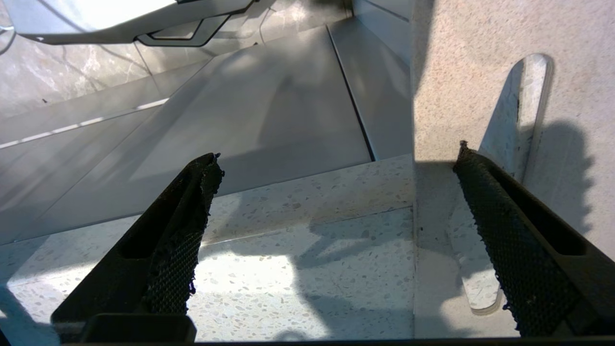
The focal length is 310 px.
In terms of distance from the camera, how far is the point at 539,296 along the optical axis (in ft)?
0.233

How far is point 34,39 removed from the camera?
66.9 centimetres

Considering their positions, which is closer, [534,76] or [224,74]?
[534,76]

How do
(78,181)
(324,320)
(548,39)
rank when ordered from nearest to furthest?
(548,39), (324,320), (78,181)

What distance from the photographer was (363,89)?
340 mm

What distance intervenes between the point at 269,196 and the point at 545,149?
0.131 metres

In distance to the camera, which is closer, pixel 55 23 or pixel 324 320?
pixel 324 320

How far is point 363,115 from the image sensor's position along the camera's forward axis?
0.934 feet

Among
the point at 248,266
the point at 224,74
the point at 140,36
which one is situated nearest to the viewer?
the point at 248,266

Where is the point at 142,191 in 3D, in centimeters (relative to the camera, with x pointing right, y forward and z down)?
(-14.6, 27.1, 1.5)

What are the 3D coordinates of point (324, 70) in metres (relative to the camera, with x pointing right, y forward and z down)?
(0.022, 0.443, -0.148)

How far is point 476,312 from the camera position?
0.181m

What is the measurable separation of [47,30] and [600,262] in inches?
35.80

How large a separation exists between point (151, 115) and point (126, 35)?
1.076 feet

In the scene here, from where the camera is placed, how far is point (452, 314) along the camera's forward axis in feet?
0.599

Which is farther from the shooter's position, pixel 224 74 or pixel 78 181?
pixel 224 74

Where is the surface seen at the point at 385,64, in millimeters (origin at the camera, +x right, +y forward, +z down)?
(97, 393, -140)

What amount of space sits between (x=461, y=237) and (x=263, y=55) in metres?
0.620

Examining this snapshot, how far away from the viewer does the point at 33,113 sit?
0.854m

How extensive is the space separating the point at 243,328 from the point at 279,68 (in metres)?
0.427

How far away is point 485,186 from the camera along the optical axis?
3.72 inches

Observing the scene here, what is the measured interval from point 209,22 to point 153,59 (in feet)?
1.088

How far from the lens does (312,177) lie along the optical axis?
0.181 metres
